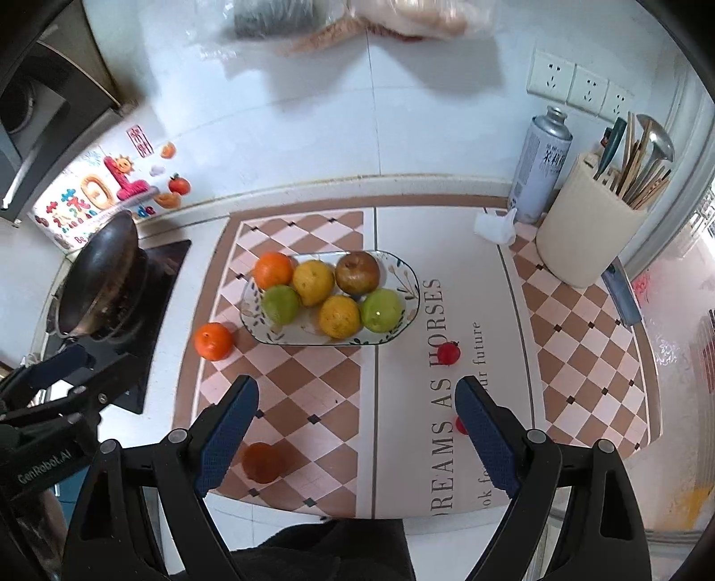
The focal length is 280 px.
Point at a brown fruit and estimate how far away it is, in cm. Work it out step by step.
Pixel: (356, 271)
Opposite edges: (335, 276), (379, 270)
Span in the image = √((379 - 335)² + (276 - 270)²) = 44 px
True span ≈ 6.3 cm
Distance from the camera = focal length · true span / span in the image = 280 · 6.3 / 44 = 40.1 cm
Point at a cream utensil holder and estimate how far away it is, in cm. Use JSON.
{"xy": [586, 226], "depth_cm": 29.5}
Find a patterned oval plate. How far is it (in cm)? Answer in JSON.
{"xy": [398, 277], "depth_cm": 42.2}
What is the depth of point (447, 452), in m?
0.31
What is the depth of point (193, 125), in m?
0.37
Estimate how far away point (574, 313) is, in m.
0.37
